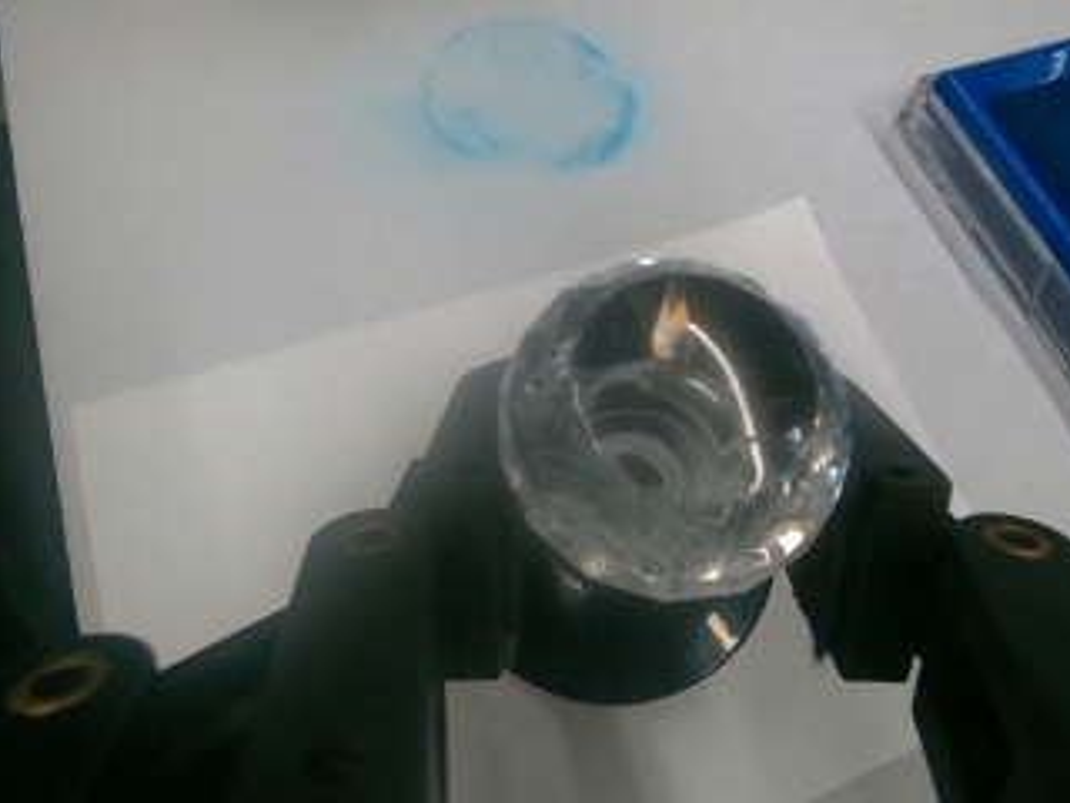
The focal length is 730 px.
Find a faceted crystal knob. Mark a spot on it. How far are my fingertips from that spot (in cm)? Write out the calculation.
Where the fingertips would meet: at (647, 457), depth ≈ 11.2 cm
Faceted crystal knob: at (677, 439), depth ≈ 8.9 cm
Ahead = object depth - fingertip depth = 8.9 - 11.2 = -2.3 cm
Right of the fingertips ≈ 0.2 cm
Down from the fingertips ≈ -0.4 cm
Distance = sqrt(ahead^2 + right^2 + down^2) = sqrt((-2.3)^2 + 0.2^2 + (-0.4)^2) = 2.3 cm
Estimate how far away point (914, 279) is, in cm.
15.6
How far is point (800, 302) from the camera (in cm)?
15.0
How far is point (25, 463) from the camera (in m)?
0.160
